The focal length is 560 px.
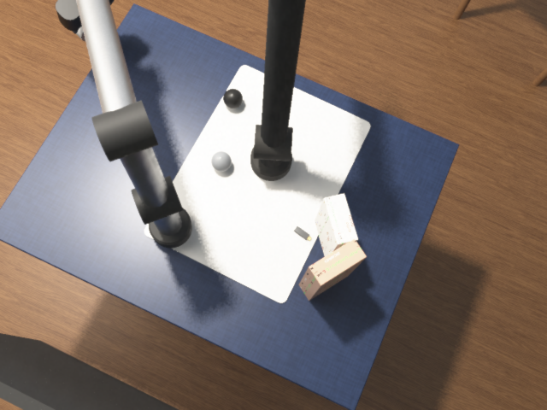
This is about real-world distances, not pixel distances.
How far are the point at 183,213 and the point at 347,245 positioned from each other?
0.350 meters

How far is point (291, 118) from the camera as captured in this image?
1226mm

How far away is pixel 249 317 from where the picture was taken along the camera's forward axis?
1.097m

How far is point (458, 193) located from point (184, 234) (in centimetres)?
111.9

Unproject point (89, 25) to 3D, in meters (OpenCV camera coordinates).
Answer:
(-0.275, -0.269, 0.836)

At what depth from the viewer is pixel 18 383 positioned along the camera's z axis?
0.912m

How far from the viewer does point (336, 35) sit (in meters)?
2.041

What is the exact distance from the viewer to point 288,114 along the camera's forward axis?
38.87 inches

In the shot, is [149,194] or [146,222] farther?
[146,222]

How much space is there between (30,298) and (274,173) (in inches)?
39.43

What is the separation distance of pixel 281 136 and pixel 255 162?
137mm

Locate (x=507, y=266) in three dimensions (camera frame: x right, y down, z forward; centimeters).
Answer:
(75.7, 20.1, 181.3)

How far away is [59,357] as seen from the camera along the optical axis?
1499mm

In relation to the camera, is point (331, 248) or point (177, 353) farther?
point (177, 353)

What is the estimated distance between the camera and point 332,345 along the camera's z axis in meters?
1.089

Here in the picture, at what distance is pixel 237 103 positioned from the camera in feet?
3.925

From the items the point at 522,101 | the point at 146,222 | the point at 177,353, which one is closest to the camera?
the point at 146,222
